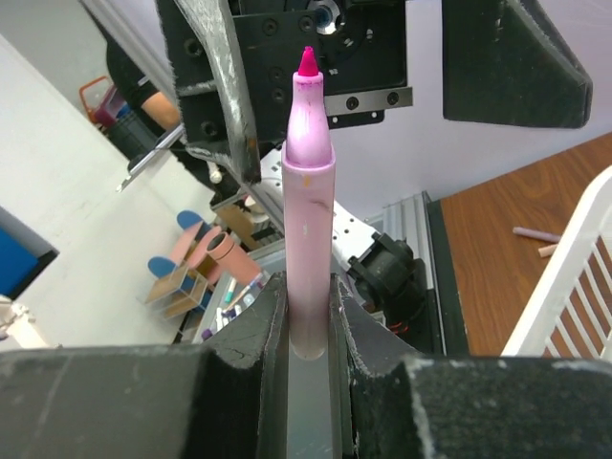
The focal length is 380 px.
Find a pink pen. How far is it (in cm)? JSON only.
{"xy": [309, 157], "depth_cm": 9.2}
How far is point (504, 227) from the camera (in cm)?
60.6
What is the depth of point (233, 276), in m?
0.916
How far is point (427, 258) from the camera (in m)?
0.653
